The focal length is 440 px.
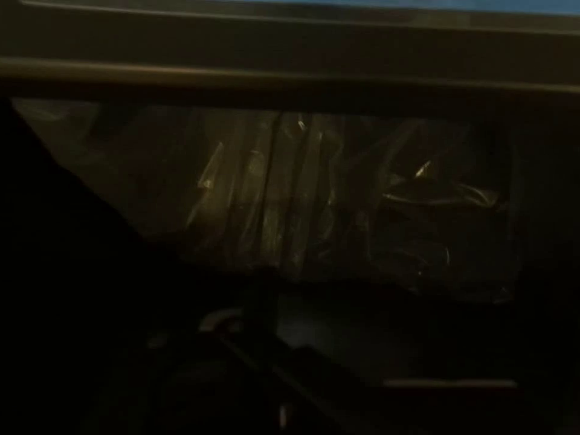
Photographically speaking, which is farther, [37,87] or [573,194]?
[573,194]

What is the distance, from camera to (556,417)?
0.084 metres

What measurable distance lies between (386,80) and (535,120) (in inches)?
1.87

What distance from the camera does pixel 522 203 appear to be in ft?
1.476

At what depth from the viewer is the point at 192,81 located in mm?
128

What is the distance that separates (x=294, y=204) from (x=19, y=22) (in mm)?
380

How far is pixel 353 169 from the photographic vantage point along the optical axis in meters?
0.506

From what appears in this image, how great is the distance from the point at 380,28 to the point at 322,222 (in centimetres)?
37.4

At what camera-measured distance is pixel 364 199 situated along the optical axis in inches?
19.62

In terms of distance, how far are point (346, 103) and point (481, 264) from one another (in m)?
0.408

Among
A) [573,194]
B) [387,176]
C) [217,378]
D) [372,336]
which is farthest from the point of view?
[387,176]

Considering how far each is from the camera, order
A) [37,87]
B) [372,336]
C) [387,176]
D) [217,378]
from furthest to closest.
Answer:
[387,176] → [372,336] → [37,87] → [217,378]

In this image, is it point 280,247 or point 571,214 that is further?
point 280,247

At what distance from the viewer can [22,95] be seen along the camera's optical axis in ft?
0.462

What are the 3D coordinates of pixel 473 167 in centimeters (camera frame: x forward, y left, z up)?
(50.2, -21.2, 5.8)

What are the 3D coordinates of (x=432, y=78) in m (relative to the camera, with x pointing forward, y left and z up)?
(0.121, -0.040, 0.039)

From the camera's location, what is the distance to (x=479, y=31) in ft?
0.407

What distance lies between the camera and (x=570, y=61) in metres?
0.120

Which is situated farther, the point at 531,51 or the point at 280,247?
the point at 280,247

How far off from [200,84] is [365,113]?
1.95 inches

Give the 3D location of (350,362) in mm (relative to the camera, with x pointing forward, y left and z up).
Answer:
(454, -62, -150)

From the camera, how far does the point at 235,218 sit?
474mm

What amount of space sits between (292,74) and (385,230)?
386 mm
